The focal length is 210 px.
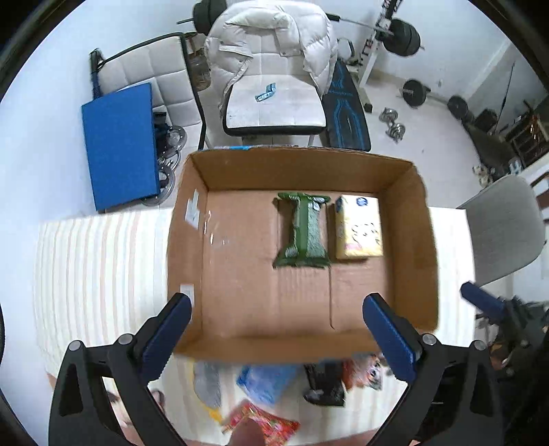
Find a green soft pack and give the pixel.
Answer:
(303, 232)

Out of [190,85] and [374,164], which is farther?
[190,85]

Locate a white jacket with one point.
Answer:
(317, 41)

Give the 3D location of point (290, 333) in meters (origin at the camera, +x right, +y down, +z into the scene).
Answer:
(0.020, 0.152, 0.280)

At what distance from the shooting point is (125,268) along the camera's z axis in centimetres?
29.1

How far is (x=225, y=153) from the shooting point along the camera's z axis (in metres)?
0.247

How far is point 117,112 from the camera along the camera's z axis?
453 millimetres

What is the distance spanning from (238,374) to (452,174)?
1852mm

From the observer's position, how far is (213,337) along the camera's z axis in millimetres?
268

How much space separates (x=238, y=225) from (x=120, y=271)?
0.231 meters

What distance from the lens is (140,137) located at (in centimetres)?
52.3

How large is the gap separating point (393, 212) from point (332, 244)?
0.416ft

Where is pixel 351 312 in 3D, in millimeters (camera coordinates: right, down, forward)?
(116, 129, 295)

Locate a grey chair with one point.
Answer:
(504, 226)

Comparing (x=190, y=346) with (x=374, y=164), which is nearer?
(x=190, y=346)

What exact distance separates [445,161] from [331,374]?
5.835 feet

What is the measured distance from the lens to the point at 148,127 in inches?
20.64

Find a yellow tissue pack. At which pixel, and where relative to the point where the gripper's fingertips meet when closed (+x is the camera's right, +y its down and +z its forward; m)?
[360,226], offset (0.117, -0.038, 0.150)

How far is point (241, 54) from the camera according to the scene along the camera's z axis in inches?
25.97

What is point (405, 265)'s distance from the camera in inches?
11.45

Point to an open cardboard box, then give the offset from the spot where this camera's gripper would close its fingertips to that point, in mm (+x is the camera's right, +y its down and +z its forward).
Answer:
(192, 240), offset (-112, -19, 137)

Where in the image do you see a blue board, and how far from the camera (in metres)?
[120, 144], 0.502 metres

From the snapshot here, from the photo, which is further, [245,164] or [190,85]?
[190,85]
